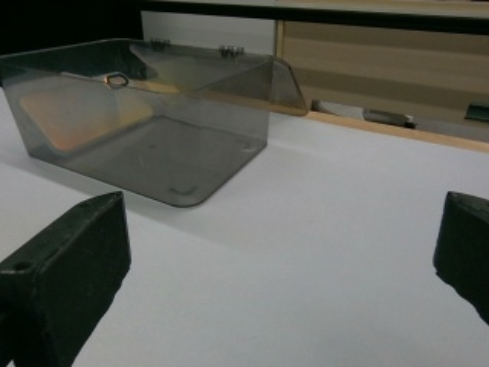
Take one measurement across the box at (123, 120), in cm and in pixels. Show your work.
Actual size ≈ 25.1 cm
Edges: (13, 111), (266, 132)
Size in pixels = sqrt((266 - 13)^2 + (132 - 111)^2) = 254 px
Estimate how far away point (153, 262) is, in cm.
22.5
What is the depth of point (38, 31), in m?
1.119
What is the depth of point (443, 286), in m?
0.213
